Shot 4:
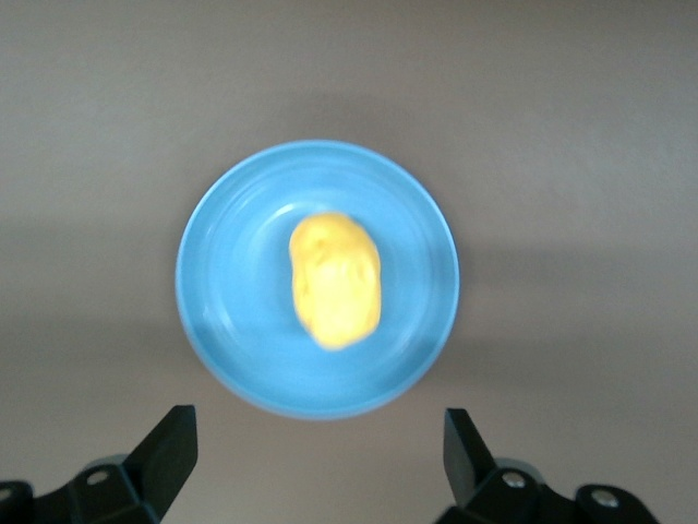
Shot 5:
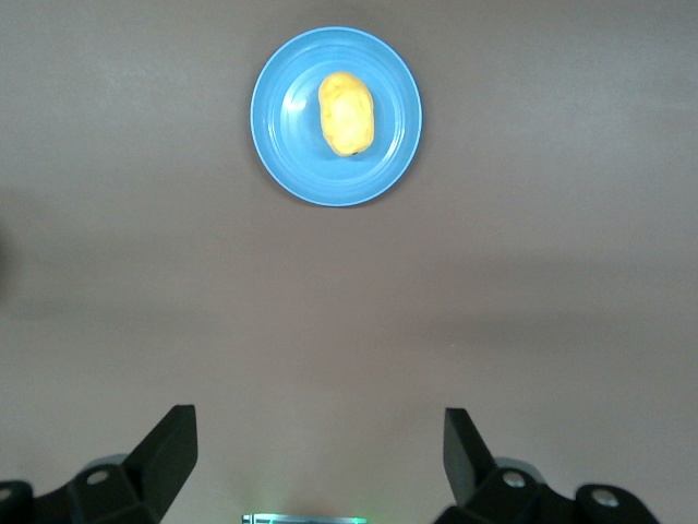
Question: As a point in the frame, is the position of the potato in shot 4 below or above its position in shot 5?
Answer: Below.

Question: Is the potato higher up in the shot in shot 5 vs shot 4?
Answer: Yes.

